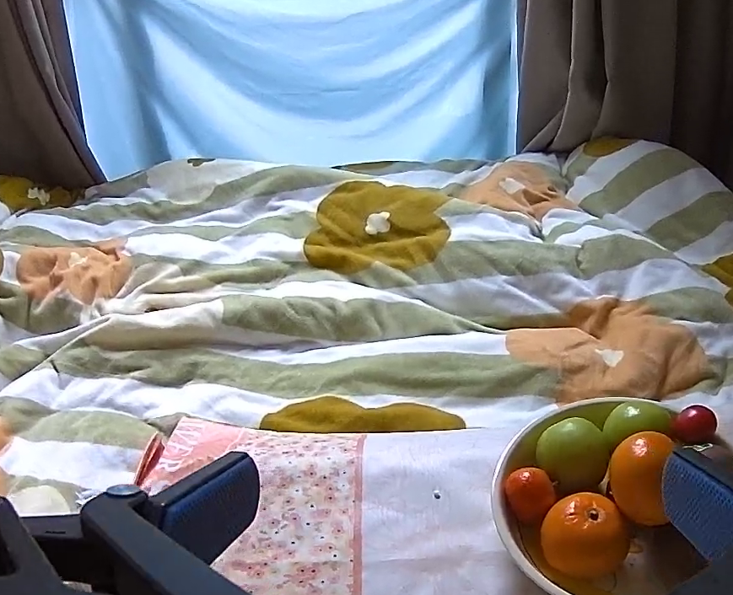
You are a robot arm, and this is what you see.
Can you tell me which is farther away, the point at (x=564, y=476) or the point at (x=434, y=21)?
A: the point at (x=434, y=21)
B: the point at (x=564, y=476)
A

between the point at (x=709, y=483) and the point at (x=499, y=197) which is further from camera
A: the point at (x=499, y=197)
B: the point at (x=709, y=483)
A

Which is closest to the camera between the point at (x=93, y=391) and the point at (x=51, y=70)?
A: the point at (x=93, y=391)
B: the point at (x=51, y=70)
A

